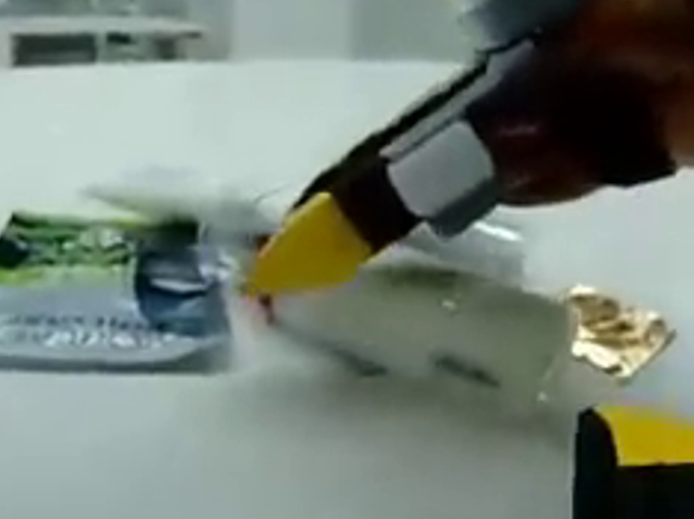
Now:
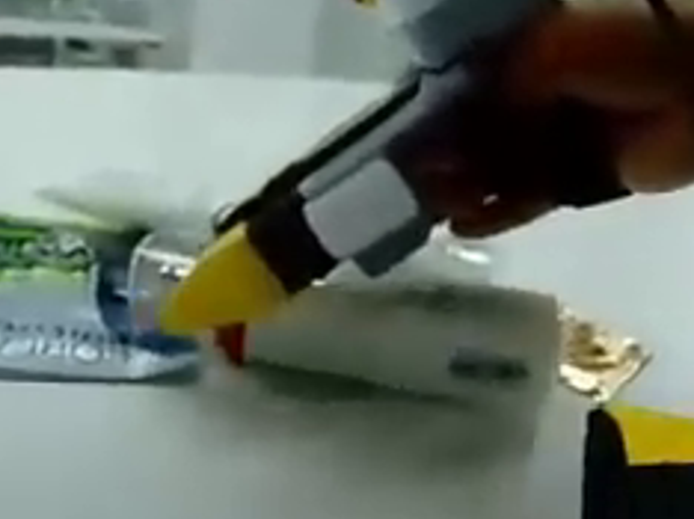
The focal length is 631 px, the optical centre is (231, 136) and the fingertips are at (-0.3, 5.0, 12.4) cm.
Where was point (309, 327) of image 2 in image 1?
[340, 313]
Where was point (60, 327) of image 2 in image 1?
[100, 318]
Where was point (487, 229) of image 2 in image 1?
[540, 200]
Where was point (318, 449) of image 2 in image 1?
[349, 433]
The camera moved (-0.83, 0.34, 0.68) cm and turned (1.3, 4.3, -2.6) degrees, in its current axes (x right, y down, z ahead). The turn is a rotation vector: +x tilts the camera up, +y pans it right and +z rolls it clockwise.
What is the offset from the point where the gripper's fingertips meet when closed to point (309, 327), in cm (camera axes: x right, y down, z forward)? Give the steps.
In image 1: (340, 313)
Lens distortion: small
Corrected for the turn = (340, 313) rotated by (-1.3, -4.3, 2.6) degrees = (284, 330)
Parallax in x = 284 - 309 = -25 px
Pixels from centre = 284 - 231 = 53 px
Depth = (focal length · move right - pixels from centre · move ahead) / parallax = (631 · (-0.83) - 53 · 0.68) / (-25) = (-523.73 - 36.04) / (-25) = -559.77 / (-25) = 22.4 cm
Right of the camera ≈ 2.9 cm
Down from the camera ≈ 7.0 cm
From the fingertips = (right, down, depth) - fingertips = (2.9, 7.0, 22.4) - (-0.3, 5.0, 12.4) = (3.2, 2.0, 10.0) cm
Between the fingers? no
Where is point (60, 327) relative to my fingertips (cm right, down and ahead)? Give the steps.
In image 1: (100, 318)
Lens distortion: too large to triangulate
Depth by eye ≈ 23.7 cm
Right of the camera ≈ -6.8 cm
Down from the camera ≈ 7.6 cm
From the fingertips = (right, down, depth) - fingertips = (-6.8, 7.6, 23.7) - (-0.3, 5.0, 12.4) = (-6.5, 2.6, 11.3) cm
Between the fingers? no
